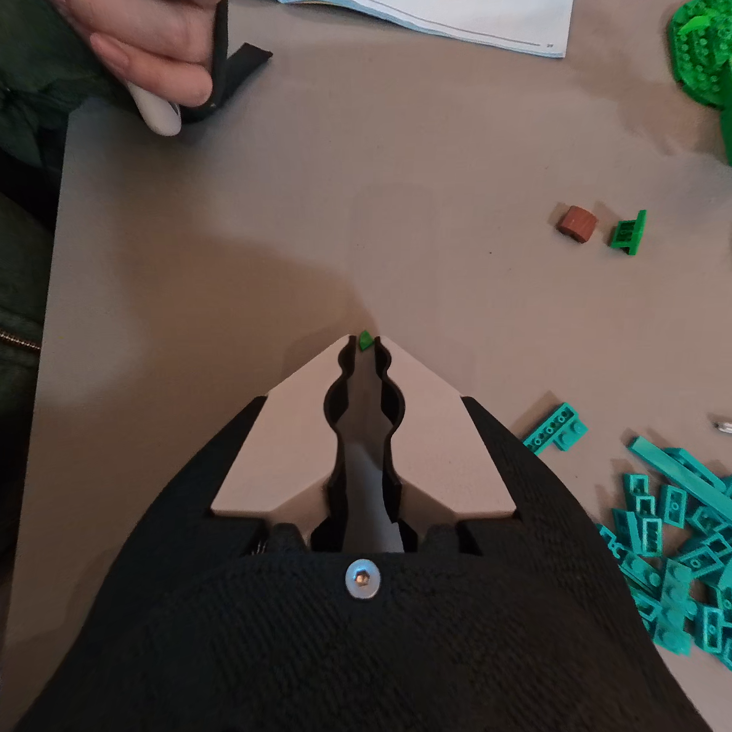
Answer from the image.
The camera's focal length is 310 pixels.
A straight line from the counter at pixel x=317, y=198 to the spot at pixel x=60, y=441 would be 177 millimeters long.
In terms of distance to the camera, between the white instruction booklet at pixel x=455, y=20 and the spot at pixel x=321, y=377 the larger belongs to the white instruction booklet at pixel x=455, y=20.
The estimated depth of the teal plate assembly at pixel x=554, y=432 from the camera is 141 millimeters.
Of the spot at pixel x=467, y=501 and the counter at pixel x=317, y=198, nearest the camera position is the spot at pixel x=467, y=501.
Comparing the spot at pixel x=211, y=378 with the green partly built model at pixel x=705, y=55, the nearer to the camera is the spot at pixel x=211, y=378.
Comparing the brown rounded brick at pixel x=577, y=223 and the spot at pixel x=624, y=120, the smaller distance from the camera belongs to the brown rounded brick at pixel x=577, y=223.
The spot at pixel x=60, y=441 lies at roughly 143 millimeters from the camera.
